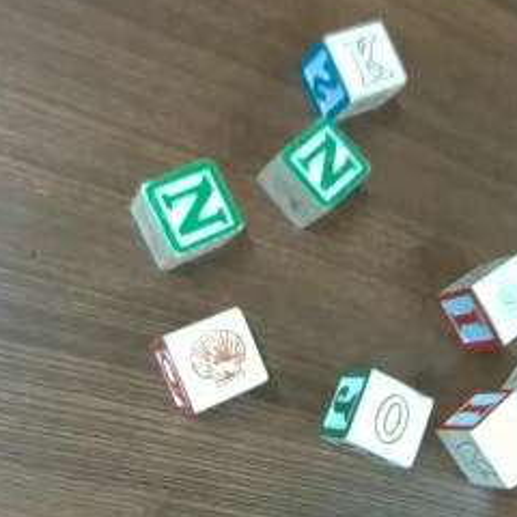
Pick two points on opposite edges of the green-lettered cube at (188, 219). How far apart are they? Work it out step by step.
True span ~ 3.2 cm
Opposite edges: (166, 174), (206, 253)
Span in pixels = sqrt((206 - 166)**2 + (253 - 174)**2) = 89 px
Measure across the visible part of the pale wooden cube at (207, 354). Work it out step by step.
True span ~ 2.9 cm
Opposite edges: (194, 323), (225, 399)
Span in pixels = sqrt((225 - 194)**2 + (399 - 323)**2) = 82 px
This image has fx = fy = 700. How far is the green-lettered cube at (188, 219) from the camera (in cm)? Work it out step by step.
Depth = focal length * true span / span in pixels = 700 * 3.2 / 89 = 25.2 cm
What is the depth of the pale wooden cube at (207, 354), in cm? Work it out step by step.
Depth = focal length * true span / span in pixels = 700 * 2.9 / 82 = 24.8 cm
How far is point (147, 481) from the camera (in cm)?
26.4
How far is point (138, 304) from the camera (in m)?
0.273
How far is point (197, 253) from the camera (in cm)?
26.7
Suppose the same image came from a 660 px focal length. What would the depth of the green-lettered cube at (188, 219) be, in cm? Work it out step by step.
Depth = focal length * true span / span in pixels = 660 * 3.2 / 89 = 23.7 cm
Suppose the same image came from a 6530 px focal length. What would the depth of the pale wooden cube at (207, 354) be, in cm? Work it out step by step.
Depth = focal length * true span / span in pixels = 6530 * 2.9 / 82 = 230.9 cm
